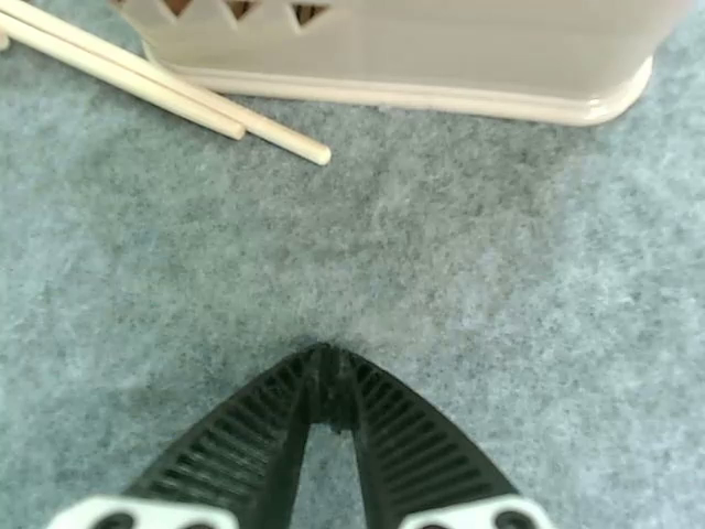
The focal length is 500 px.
Is the surface at [145, 385] farther from the camera than the surface at [212, 493], or is it the other way around? -> The surface at [145, 385].
Checking: how far is the surface at [435, 196] from my camera right now (meters)? -> About 0.151m.
Judge whether the surface at [687, 68] lies more than 0.28m away from the camera. Yes or no? -> No.
Depth estimate for the surface at [237, 215], please. Measure in meters. -> About 0.157m.
Can you tell how far the surface at [110, 470] is from the camera (meters)? -> About 0.148m.
How far away does the surface at [188, 316] sit from the point where this was shot (meters)? -> About 0.153m.
Let me check the distance from the surface at [212, 493] to the surface at [237, 215]. Measure in meters. -> About 0.090m.
